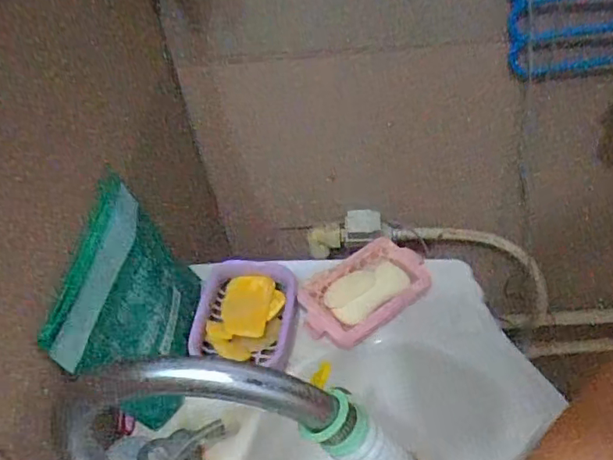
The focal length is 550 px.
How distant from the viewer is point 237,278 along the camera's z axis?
569 mm

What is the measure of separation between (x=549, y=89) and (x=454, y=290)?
303mm

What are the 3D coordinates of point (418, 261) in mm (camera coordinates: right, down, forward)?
(123, 34, 590)

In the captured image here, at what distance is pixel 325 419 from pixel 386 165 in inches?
22.09

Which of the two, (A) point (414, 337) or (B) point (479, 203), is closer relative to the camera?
(A) point (414, 337)

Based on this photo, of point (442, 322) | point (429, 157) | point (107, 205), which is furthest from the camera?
point (429, 157)

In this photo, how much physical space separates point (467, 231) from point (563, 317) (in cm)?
21.7

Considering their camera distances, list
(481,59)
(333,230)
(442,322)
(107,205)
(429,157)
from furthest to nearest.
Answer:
(333,230)
(429,157)
(481,59)
(442,322)
(107,205)

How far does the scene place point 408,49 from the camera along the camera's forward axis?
25.36 inches

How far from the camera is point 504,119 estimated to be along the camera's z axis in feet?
2.333

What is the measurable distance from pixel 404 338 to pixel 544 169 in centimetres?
37.3

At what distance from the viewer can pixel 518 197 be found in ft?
2.596

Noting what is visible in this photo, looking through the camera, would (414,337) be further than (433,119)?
No

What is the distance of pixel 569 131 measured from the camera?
2.377 feet

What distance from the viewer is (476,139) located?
73.3cm

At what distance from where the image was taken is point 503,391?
0.522 metres

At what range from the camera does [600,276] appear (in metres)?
0.822

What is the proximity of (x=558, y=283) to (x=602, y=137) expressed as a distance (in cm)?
23.5

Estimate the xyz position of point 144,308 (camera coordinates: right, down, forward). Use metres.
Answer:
(-0.137, 0.069, 0.484)

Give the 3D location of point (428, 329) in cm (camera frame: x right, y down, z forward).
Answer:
(12.6, 10.2, 55.1)

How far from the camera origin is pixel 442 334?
21.55 inches

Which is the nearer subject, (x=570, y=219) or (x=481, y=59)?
(x=481, y=59)

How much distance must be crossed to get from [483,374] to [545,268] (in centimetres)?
37.3
